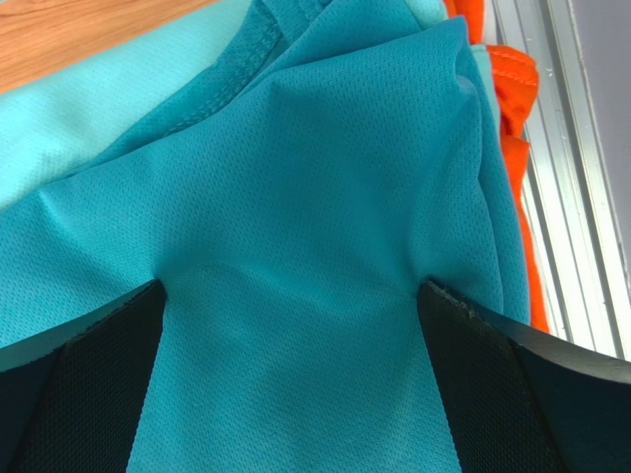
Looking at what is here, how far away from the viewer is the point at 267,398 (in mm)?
144

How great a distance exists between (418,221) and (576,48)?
175mm

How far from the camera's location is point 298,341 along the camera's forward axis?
14.6 cm

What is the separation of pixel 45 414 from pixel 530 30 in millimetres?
270

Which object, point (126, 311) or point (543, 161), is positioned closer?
point (126, 311)

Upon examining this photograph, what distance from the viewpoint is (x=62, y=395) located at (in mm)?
83

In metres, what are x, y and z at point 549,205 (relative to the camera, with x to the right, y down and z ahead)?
(0.138, -0.018, 0.256)

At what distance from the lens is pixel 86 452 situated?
9.3 cm

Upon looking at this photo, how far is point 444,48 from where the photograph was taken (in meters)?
0.126

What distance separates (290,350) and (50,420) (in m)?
0.080

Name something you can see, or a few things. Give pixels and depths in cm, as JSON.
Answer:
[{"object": "deep teal t-shirt", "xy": [305, 197], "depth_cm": 14.1}, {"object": "metal rail", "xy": [572, 197], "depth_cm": 25.5}]

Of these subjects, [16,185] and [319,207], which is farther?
[16,185]

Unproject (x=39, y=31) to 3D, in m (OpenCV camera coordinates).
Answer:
(-0.146, -0.109, 0.215)

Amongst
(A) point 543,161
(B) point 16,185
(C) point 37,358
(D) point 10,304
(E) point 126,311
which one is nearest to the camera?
(C) point 37,358

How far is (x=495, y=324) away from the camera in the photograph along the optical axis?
0.335 ft

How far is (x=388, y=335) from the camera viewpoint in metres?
0.146

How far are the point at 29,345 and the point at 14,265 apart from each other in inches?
2.63

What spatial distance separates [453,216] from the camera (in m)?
0.131
